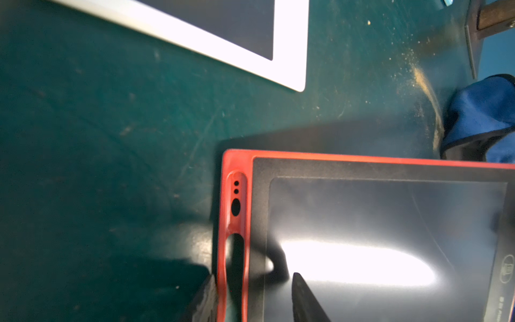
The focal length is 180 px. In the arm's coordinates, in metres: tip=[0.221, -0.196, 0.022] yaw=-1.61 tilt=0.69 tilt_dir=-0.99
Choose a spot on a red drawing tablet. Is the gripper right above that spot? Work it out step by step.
Red drawing tablet: at (390, 211)
Where the gripper would land: (254, 275)
Offset right in the picture ≈ 0.082 m
Offset up in the picture ≈ 0.026 m
Picture right, in the arm's axes = (cos(yaw), sin(yaw)) = (cos(-1.61), sin(-1.61)) = (-0.039, -0.999)
Picture up, in the arm's axes = (-sin(yaw), cos(yaw)) = (0.999, -0.039)
Move = offset right × picture right + offset up × picture up = 0.082 × (-0.039, -0.999) + 0.026 × (0.999, -0.039) = (0.023, -0.083) m
Target = tip + move = (0.221, -0.196) + (0.023, -0.083) = (0.244, -0.279) m
Length of the move = √(0.023² + (-0.083)²) = 0.086 m
Lined up (within 0.02 m)? 0.086 ≥ 0.02, so no
